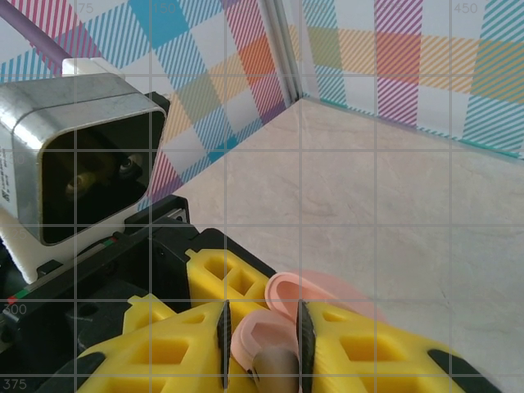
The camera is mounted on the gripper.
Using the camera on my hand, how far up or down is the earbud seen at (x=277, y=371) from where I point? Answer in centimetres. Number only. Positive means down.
1.5
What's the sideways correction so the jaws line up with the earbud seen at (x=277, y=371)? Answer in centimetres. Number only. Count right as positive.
0.4
